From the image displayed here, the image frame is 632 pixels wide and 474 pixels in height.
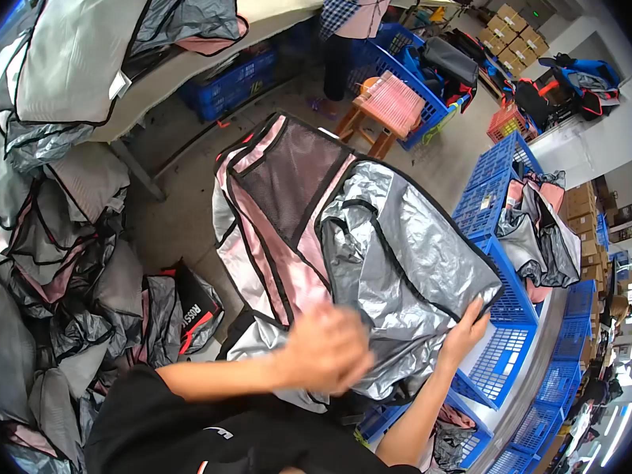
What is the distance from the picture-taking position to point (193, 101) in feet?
3.38

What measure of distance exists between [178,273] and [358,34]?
4.442 ft

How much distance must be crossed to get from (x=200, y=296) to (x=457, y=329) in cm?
98.1

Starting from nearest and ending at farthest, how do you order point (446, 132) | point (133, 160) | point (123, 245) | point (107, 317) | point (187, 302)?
point (107, 317), point (133, 160), point (123, 245), point (187, 302), point (446, 132)

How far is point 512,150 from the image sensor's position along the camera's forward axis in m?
1.14

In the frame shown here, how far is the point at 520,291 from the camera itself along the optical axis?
929 mm

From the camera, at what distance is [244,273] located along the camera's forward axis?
0.53 m

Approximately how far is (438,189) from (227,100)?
142.6 centimetres

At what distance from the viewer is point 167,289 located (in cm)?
91.5

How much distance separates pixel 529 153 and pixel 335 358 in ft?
6.91

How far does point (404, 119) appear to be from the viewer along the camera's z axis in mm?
786

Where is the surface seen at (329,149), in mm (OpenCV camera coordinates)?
(26, -168, 442)

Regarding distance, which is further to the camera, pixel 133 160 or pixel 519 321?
pixel 519 321

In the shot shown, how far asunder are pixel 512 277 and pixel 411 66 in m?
1.43

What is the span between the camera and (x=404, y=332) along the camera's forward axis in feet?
1.12

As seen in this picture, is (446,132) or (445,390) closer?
(445,390)

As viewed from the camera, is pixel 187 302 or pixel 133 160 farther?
pixel 187 302

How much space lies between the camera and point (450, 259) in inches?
14.44

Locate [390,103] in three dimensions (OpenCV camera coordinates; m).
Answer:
(0.287, -0.508, 0.793)

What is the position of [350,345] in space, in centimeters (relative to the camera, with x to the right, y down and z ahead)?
(4.4, 13.5, 28.0)

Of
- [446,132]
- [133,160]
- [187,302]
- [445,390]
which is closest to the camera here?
[445,390]

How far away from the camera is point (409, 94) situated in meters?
0.83

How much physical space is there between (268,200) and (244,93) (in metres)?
1.18
